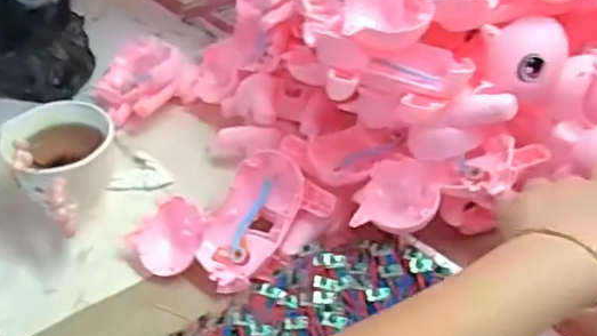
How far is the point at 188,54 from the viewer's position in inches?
35.61

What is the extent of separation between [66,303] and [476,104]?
37.2cm

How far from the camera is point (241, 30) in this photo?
753 mm

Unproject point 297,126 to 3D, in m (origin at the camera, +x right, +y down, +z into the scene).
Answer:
(-0.003, -0.042, 0.687)

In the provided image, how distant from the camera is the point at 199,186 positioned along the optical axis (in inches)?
26.18

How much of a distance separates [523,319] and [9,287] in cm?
43.4

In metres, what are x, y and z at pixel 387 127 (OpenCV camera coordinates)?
(0.080, -0.036, 0.626)

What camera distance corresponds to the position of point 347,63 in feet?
1.651

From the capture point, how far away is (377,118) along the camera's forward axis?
24.73 inches

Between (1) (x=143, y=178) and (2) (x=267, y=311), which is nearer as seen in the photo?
(2) (x=267, y=311)

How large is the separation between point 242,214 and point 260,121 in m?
0.133

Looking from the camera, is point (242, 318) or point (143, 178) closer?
point (242, 318)

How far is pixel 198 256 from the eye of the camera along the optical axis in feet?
1.853

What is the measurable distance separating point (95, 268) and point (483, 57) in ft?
1.238

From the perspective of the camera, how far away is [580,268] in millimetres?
331

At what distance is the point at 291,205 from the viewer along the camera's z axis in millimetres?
567

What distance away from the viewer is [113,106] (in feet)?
2.414

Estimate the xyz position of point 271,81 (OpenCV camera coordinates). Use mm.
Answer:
(-32, -92, 714)

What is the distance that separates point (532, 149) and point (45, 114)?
1.448 ft

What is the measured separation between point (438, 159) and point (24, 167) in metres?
0.342
